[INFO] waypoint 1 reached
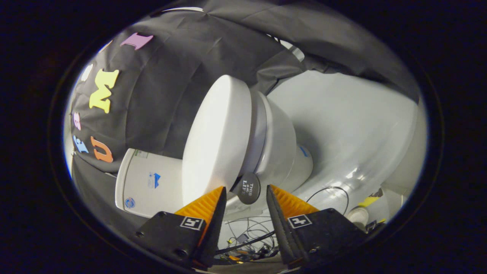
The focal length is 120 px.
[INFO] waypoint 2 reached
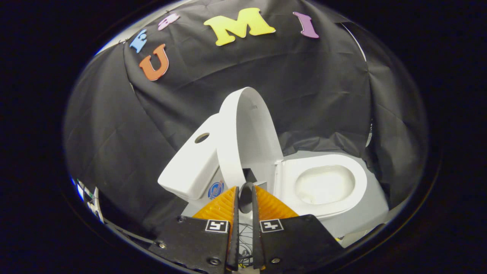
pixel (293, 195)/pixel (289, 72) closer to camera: Pixel (293, 195)
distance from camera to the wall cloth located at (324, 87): 756 mm
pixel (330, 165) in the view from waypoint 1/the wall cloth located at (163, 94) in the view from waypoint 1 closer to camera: Pixel (330, 165) in the view from waypoint 1
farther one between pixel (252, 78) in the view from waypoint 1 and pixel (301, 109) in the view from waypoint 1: Pixel (252, 78) in the view from waypoint 1
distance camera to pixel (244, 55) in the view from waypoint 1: 687 mm
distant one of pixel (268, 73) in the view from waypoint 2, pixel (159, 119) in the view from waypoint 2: Pixel (159, 119) in the view from waypoint 2
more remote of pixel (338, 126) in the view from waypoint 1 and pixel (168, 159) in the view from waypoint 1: Pixel (168, 159) in the view from waypoint 1
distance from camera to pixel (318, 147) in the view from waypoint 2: 1103 mm
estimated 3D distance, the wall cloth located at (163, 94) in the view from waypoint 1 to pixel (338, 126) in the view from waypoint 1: 1117 mm
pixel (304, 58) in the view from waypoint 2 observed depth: 610 mm
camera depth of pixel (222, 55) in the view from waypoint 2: 621 mm
